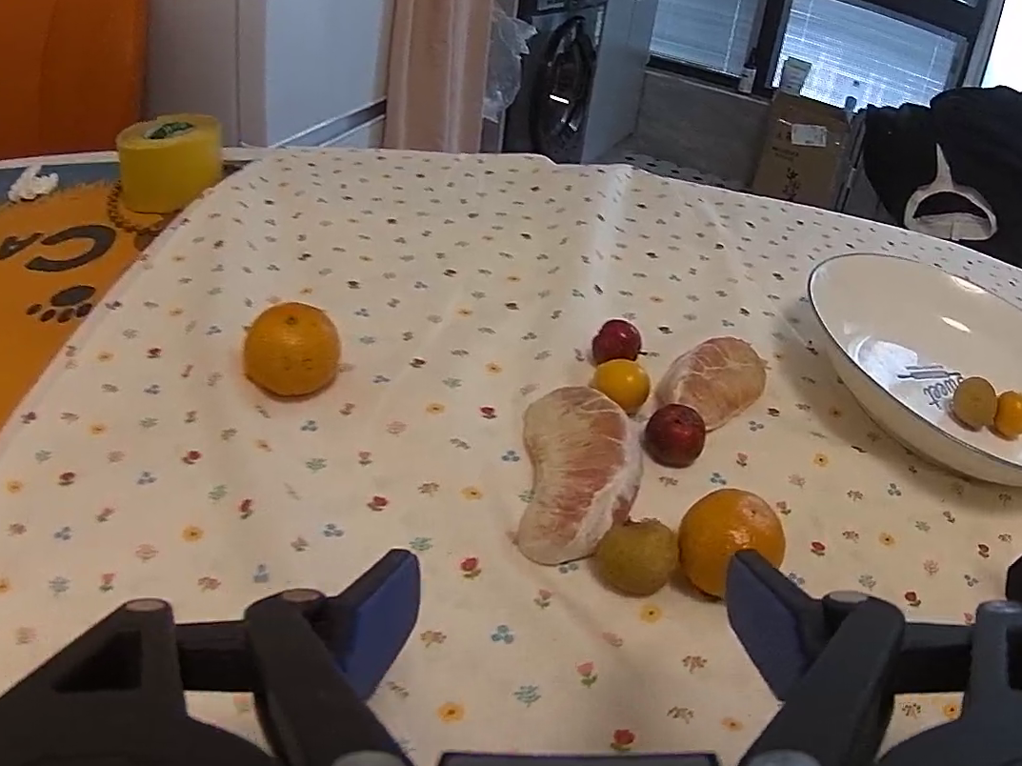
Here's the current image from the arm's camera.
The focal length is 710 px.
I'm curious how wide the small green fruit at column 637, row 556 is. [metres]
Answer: ~0.029 metres
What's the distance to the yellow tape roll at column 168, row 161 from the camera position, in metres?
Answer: ~0.409 metres
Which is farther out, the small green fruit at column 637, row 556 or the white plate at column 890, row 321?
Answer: the white plate
